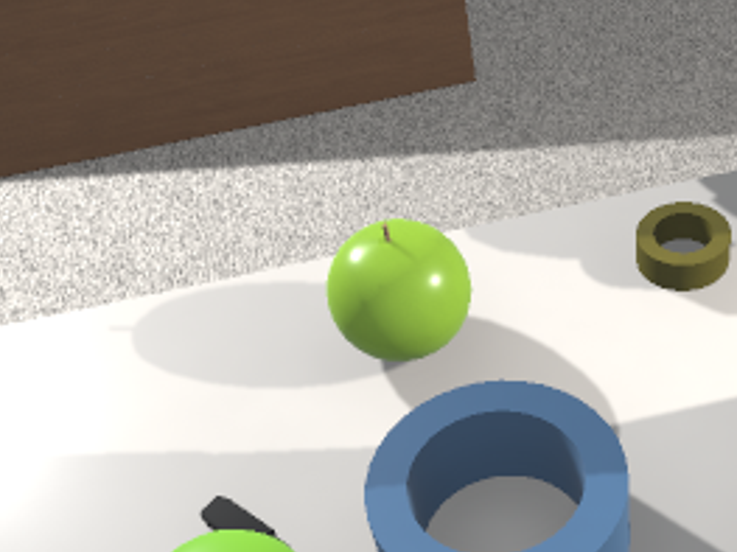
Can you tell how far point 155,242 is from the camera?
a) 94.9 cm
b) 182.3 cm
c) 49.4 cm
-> b
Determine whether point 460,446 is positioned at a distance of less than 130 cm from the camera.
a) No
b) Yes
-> b
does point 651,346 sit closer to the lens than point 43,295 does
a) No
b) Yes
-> b
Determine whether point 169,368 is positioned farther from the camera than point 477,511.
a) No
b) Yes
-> b
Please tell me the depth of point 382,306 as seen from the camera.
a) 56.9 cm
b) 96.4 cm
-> a
